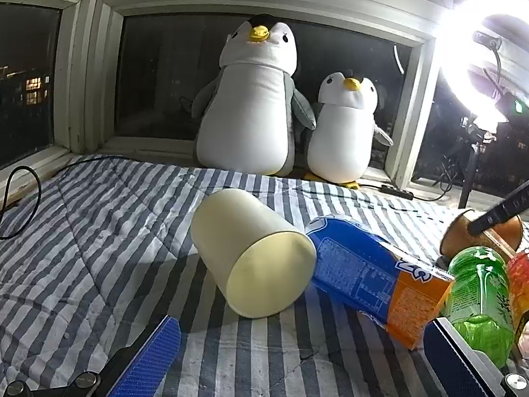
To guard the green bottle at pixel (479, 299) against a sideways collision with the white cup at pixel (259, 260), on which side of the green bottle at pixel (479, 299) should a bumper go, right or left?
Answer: left
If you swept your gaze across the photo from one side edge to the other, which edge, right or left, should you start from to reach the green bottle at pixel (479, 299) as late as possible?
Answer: left
